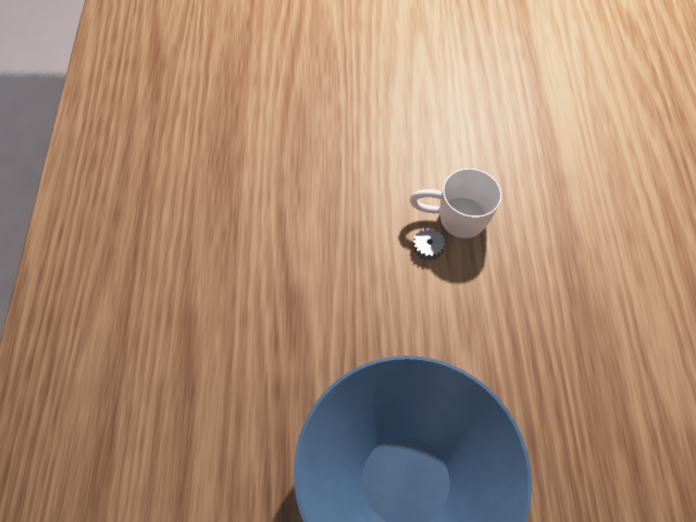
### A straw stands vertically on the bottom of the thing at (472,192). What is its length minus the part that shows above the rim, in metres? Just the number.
0.059

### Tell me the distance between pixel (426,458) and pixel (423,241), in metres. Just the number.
0.275

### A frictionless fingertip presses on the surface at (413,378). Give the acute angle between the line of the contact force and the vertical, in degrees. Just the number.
44

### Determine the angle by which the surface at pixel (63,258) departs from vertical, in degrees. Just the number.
90

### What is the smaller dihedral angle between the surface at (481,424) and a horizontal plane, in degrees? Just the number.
44

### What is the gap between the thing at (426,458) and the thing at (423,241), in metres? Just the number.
0.169

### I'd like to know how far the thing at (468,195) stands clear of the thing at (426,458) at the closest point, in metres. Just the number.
0.198

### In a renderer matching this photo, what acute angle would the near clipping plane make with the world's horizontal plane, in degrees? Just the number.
28

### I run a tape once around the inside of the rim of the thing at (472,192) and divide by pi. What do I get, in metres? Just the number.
0.072

